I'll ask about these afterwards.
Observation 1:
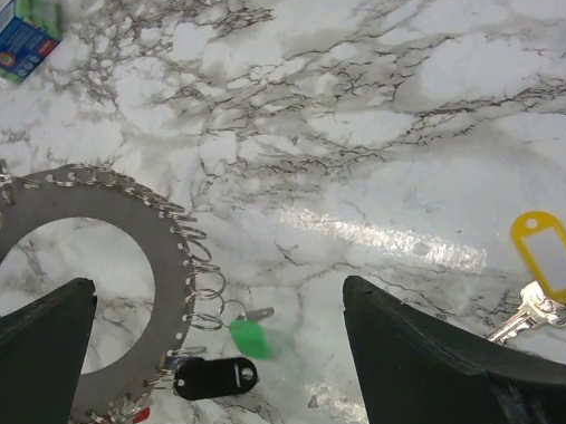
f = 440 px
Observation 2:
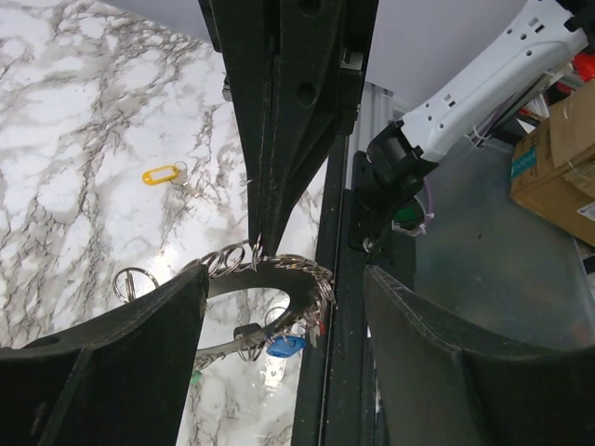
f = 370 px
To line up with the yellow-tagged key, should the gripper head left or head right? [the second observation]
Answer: left
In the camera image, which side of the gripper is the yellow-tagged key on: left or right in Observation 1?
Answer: right
